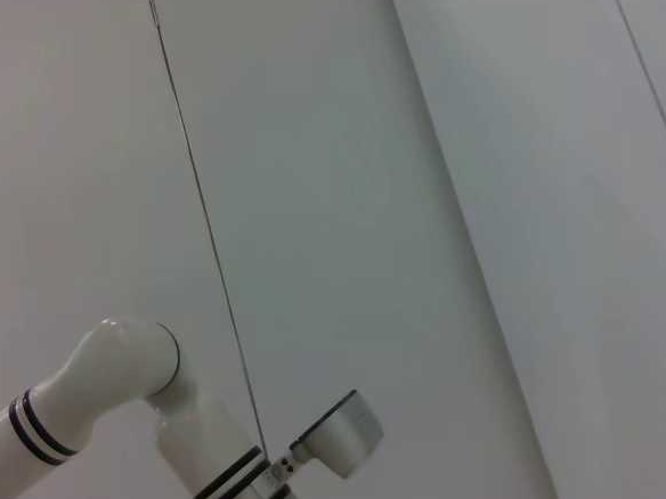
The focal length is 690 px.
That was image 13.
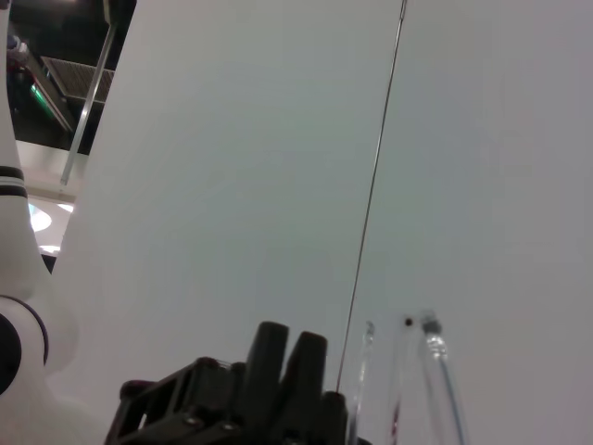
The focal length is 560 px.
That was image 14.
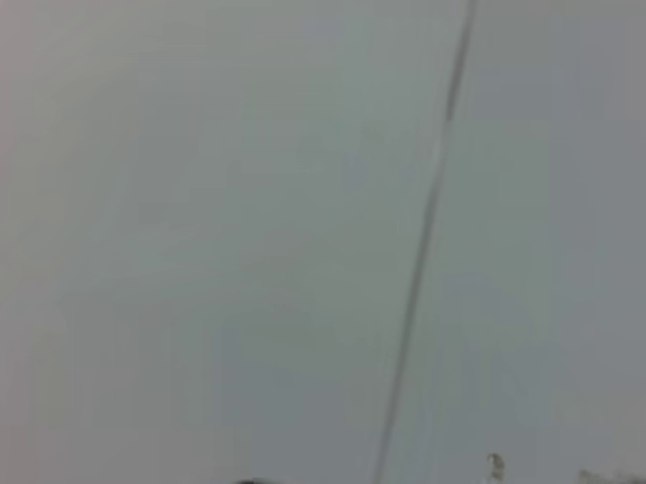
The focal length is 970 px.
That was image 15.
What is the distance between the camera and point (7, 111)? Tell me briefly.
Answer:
It's roughly 85.5 cm from the lens.
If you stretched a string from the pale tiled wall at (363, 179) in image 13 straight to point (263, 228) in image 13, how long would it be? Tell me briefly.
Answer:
Close to 17.9 cm.
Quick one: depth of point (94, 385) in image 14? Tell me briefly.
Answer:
75.6 cm.
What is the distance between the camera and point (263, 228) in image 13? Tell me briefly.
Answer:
About 105.2 cm.
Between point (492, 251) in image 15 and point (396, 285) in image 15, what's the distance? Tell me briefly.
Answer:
Around 9.4 cm, point to point.
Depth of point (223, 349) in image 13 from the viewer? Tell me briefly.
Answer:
I'd say 99.5 cm.
